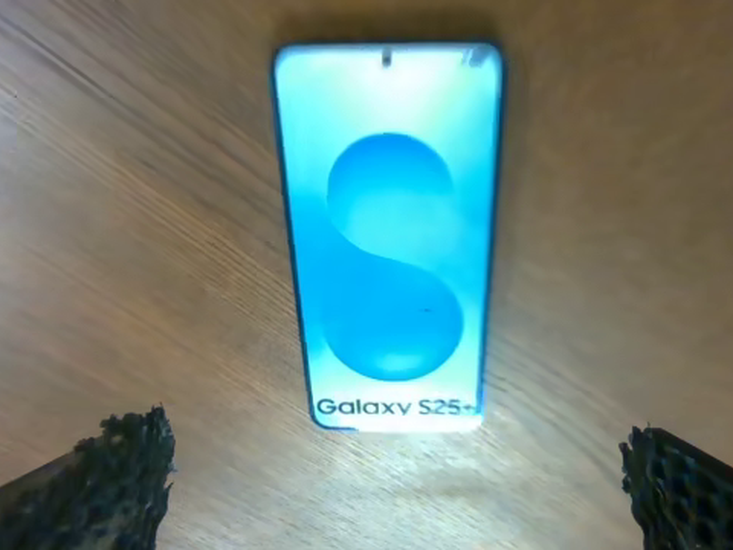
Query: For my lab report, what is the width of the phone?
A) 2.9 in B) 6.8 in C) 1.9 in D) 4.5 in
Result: A
